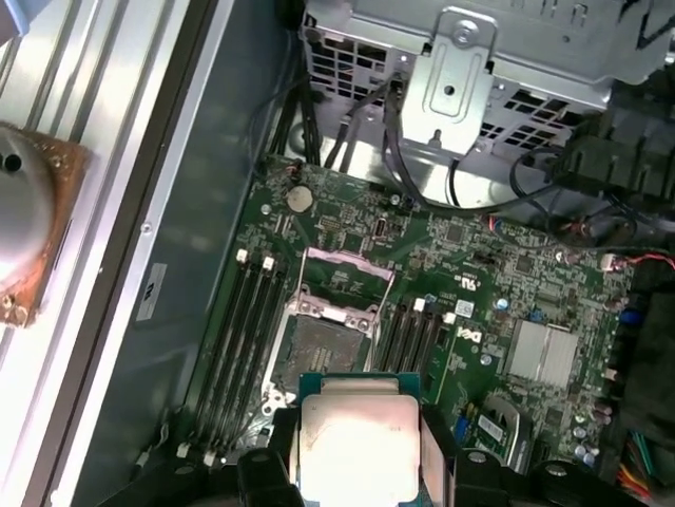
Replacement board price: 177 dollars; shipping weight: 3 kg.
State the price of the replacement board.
177 dollars
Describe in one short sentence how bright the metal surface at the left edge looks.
It is very bright, with strong glare in places.
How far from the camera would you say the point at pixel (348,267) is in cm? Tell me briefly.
The depth of the point at pixel (348,267) is 32.3cm.
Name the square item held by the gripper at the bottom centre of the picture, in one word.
CPU
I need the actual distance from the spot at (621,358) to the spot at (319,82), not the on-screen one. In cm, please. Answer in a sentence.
The actual distance between the spot at (621,358) and the spot at (319,82) is close to 31.1cm.
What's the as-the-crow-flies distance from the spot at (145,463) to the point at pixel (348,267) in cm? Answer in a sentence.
As the crow flies, the spot at (145,463) to the point at pixel (348,267) is 19.2cm.
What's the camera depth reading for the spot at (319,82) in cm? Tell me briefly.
The spot at (319,82) appears at a camera distance of 32.9cm.
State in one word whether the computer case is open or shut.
Open
